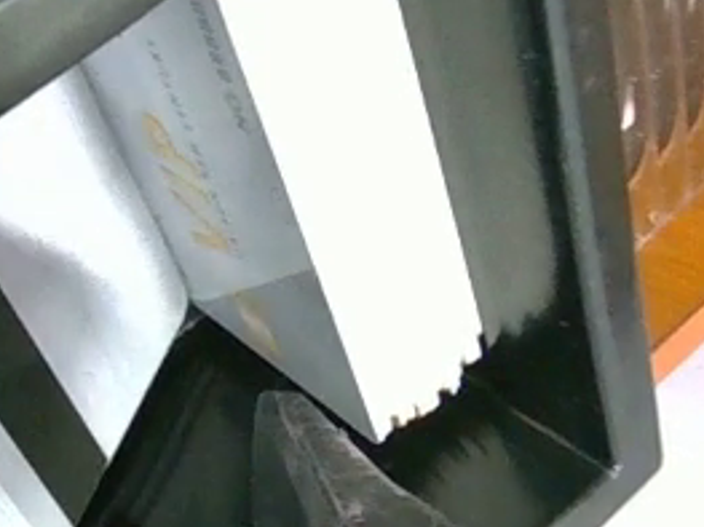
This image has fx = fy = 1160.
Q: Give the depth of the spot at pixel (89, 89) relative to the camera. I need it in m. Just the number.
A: 0.157
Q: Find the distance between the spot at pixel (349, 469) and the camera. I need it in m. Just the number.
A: 0.114
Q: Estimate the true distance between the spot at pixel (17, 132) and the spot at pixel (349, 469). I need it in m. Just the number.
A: 0.068
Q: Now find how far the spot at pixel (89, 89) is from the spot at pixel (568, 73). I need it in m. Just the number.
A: 0.064
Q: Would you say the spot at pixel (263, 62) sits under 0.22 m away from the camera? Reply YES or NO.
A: YES
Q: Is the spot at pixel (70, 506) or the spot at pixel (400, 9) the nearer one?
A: spot at pixel (400, 9)
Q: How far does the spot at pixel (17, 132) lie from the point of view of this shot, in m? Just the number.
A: 0.150
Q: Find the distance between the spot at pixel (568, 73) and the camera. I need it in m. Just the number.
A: 0.133
